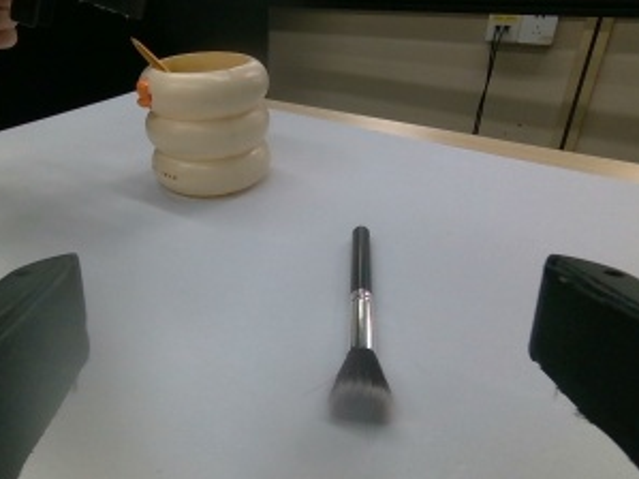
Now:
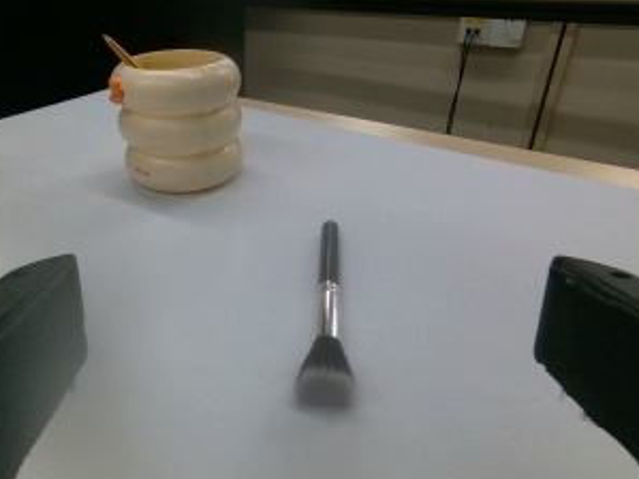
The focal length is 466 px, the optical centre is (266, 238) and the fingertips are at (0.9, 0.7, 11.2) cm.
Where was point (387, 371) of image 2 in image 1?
[425, 384]
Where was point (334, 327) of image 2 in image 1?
[368, 338]
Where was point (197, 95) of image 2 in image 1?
[225, 97]
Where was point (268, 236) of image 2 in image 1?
[297, 241]
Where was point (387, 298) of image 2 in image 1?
[422, 307]
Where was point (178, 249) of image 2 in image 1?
[205, 254]
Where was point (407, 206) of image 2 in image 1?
[439, 210]
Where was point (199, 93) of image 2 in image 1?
[227, 95]
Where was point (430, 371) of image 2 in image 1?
[470, 385]
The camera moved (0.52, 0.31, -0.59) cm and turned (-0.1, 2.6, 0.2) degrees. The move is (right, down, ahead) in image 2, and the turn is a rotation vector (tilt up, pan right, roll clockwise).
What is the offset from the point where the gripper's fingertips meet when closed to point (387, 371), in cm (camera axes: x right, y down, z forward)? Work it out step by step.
Same point in image 1: (425, 384)
Lens distortion: small
Without the rotation = (425, 384) rotated by (0.1, -2.6, -0.2) degrees = (402, 381)
Parallax in x = 402 − 387 = 15 px
Pixels from centre = 402 − 266 = 136 px
Depth = (focal length × move right − pixels from centre × move ahead) ÷ parallax = (466 × 0.52 − 136 × (-0.59)) ÷ 15 = (242.32 − (-80.24)) ÷ 15 = 322.56 ÷ 15 = 21.5 cm
Right of the camera = (x − centre x) × depth ÷ focal length = (387 − 266) × 21.5 ÷ 466 = 5.6 cm
Down from the camera = (y − centre y) × depth ÷ focal length = (371 − 238) × 21.5 ÷ 466 = 6.1 cm
Offset = (right, down, depth) − fingertips = (5.6, 6.1, 21.5) − (0.9, 0.7, 11.2) = (4.7, 5.4, 10.3) cm
Would closing now pinch that exact spot? no
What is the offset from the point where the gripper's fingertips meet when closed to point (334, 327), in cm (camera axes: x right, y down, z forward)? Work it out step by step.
Same point in image 1: (368, 338)
Lens distortion: small
Without the rotation = (368, 338) rotated by (0.1, -2.6, -0.2) degrees = (346, 336)
Parallax in x = 346 − 334 = 12 px
Pixels from centre = 346 − 266 = 80 px
Depth = (focal length × move right − pixels from centre × move ahead) ÷ parallax = (466 × 0.52 − 80 × (-0.59)) ÷ 12 = (242.32 − (-47.2)) ÷ 12 = 289.52 ÷ 12 = 24.1 cm
Right of the camera = (x − centre x) × depth ÷ focal length = (334 − 266) × 24.1 ÷ 466 = 3.5 cm
Down from the camera = (y − centre y) × depth ÷ focal length = (327 − 238) × 24.1 ÷ 466 = 4.6 cm
Offset = (right, down, depth) − fingertips = (3.5, 4.6, 24.1) − (0.9, 0.7, 11.2) = (2.6, 3.9, 12.9) cm
Would closing now pinch that exact spot? no
